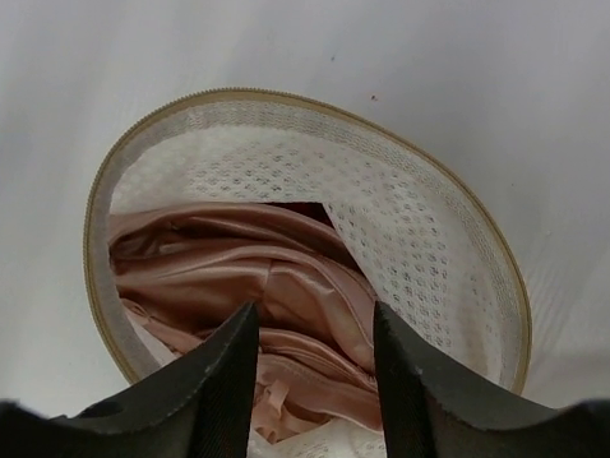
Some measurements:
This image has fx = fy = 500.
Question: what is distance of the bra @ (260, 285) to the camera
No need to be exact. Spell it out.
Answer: nineteen centimetres

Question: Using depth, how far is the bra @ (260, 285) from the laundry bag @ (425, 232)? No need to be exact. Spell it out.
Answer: seven centimetres

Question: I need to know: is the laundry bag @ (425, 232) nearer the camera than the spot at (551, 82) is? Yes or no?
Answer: yes

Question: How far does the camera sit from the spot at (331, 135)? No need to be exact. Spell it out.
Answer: sixteen centimetres

